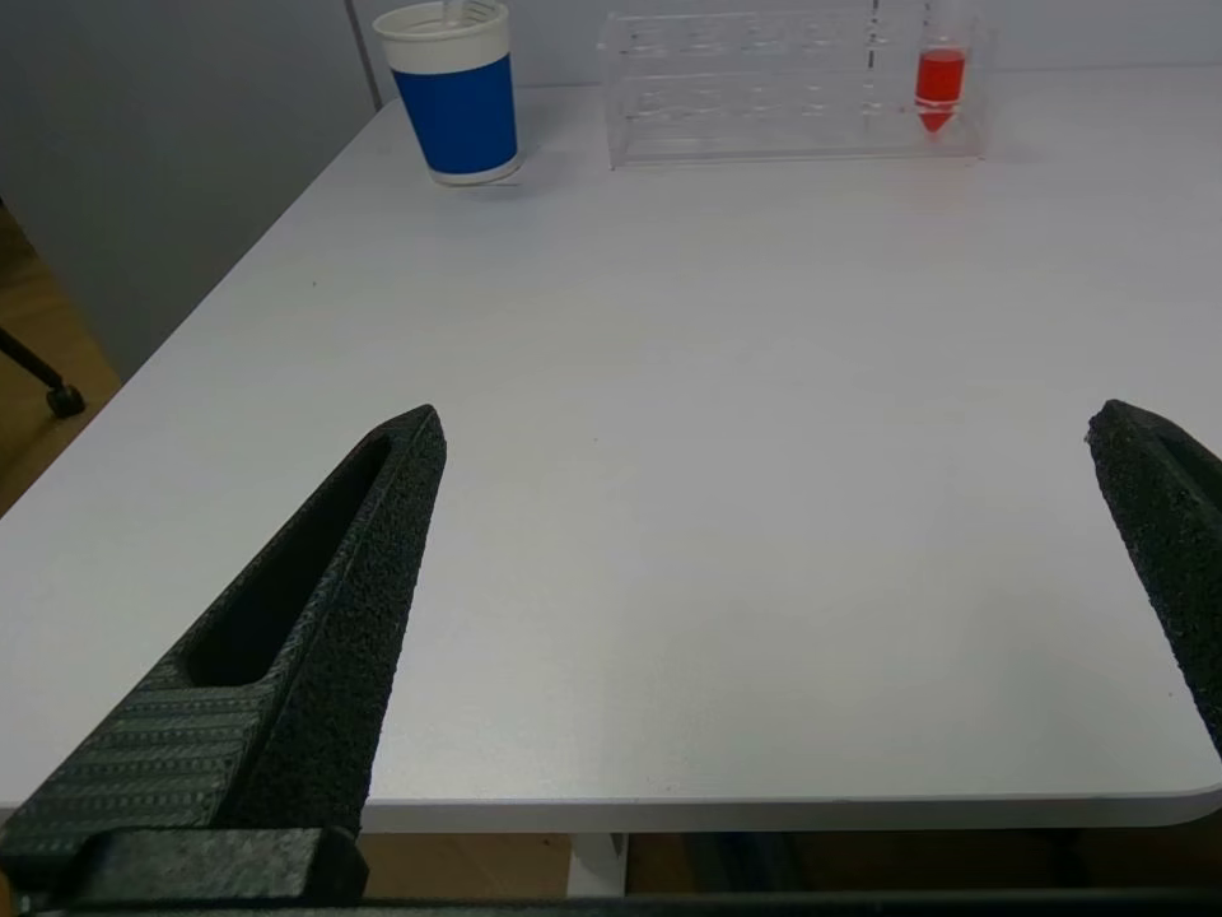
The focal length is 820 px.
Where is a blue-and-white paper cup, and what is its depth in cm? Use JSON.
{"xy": [446, 59], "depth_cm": 46.9}
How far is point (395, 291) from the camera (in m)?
0.420
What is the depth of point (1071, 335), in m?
0.360
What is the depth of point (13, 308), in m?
1.830
